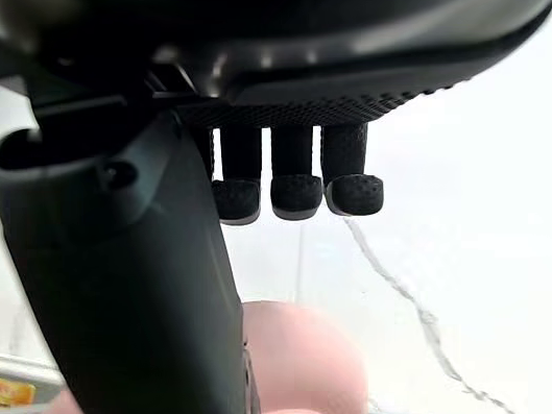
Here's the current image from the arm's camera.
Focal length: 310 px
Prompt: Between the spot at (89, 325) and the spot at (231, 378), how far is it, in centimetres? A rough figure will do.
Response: 3 centimetres

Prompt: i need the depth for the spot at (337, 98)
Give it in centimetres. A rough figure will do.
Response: 7 centimetres

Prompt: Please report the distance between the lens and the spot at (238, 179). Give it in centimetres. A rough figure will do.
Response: 13 centimetres

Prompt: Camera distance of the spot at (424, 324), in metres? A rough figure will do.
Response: 0.39 metres

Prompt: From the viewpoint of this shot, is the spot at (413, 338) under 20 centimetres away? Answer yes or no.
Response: No

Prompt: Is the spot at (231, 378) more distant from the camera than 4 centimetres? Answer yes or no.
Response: Yes

